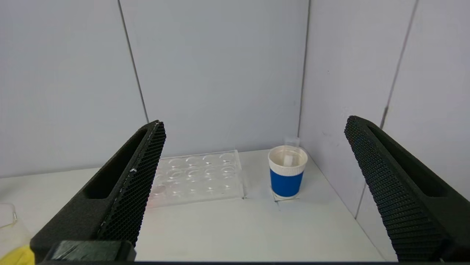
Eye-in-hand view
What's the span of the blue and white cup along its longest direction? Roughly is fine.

4 in

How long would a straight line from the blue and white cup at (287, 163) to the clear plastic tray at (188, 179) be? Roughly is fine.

9 in

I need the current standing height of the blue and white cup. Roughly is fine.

4 in

